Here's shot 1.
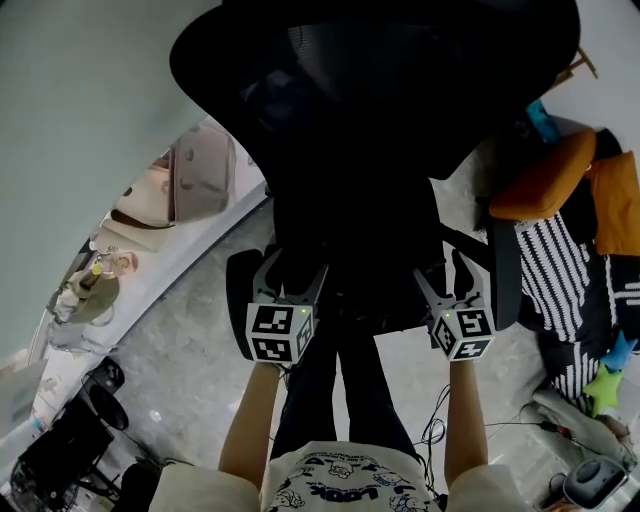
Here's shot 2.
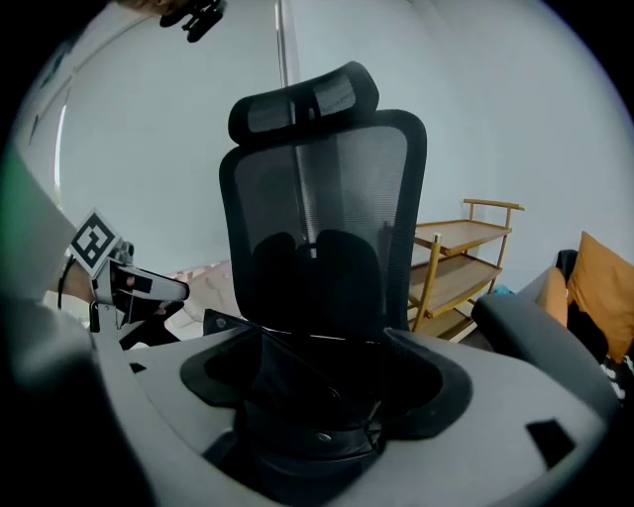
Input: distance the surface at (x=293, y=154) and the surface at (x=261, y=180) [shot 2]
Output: Approximately 11 cm
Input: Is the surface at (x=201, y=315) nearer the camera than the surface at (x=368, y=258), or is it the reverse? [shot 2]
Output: The surface at (x=368, y=258)
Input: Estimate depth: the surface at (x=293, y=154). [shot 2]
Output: Approximately 32 cm
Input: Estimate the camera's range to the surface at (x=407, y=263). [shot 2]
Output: Approximately 27 cm
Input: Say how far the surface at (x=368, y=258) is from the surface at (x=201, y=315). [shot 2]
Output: Approximately 74 cm
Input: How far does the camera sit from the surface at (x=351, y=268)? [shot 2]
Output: Approximately 31 cm
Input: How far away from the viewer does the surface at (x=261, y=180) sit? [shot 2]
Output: Approximately 36 cm
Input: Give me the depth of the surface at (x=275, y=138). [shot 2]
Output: Approximately 32 cm
